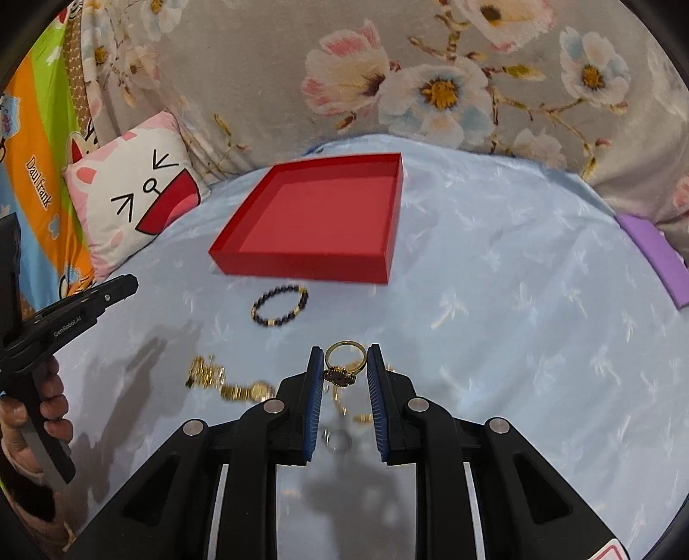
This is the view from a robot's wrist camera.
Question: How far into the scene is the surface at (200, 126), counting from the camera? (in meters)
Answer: About 0.509 meters.

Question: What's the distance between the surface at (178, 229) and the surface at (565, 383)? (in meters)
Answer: About 0.704 meters.

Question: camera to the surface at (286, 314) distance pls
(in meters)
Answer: About 0.294 meters.

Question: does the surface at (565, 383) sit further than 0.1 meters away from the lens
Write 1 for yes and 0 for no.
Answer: 1

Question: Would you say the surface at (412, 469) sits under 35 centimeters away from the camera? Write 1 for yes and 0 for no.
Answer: 1

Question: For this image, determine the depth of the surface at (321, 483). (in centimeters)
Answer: About 16.5 centimeters.

